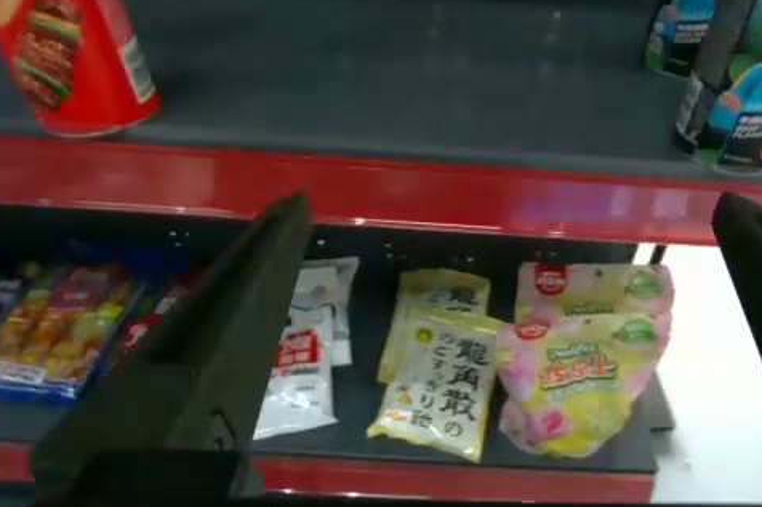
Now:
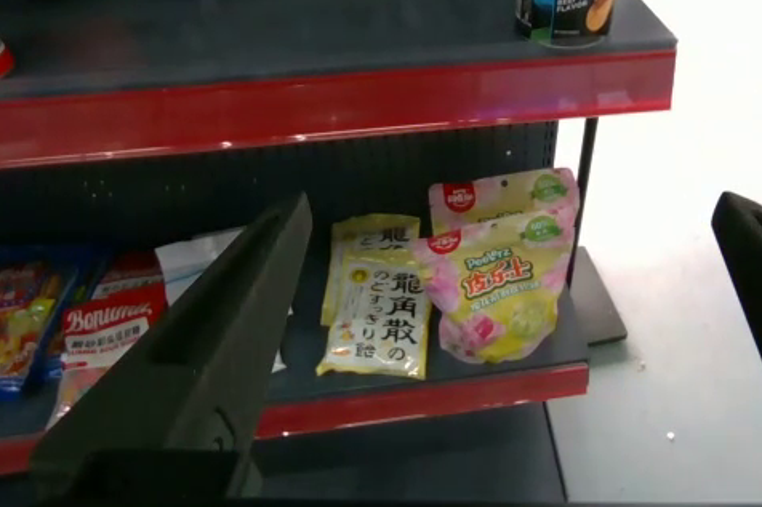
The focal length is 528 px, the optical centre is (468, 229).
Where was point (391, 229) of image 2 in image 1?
[460, 289]
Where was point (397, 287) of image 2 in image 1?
[461, 354]
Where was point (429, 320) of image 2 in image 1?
[491, 398]
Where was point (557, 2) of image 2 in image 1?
[737, 128]
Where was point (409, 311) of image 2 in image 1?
[471, 383]
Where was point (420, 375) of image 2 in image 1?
[474, 456]
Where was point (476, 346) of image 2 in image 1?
[539, 437]
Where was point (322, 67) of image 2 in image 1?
[471, 159]
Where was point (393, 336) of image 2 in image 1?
[451, 408]
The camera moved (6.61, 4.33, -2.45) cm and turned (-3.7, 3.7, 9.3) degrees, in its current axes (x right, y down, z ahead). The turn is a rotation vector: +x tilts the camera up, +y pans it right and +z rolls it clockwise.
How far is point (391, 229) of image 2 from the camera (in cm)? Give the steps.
Match in image 1: (460, 289)
Lens distortion: small
Corrected for the turn = (460, 289) rotated by (3.7, -3.7, -9.3) degrees = (433, 258)
Shift in x = 433 - 391 = 42 px
Pixels from centre = 433 - 468 = -35 px
Depth = (focal length · move right - pixels from centre · move ahead) / shift = (528 · 6.61 - (-35) · (-2.45)) / 42 = (3490.08 - 85.75) / 42 = 3404.33 / 42 = 81.1 cm
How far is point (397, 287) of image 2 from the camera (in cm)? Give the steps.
Match in image 1: (461, 354)
Lens distortion: small
Corrected for the turn = (461, 354) rotated by (3.7, -3.7, -9.3) degrees = (445, 321)
Shift in x = 445 - 397 = 48 px
Pixels from centre = 445 - 468 = -23 px
Depth = (focal length · move right - pixels from centre · move ahead) / shift = (528 · 6.61 - (-23) · (-2.45)) / 48 = (3490.08 - 56.35) / 48 = 3433.73 / 48 = 71.5 cm
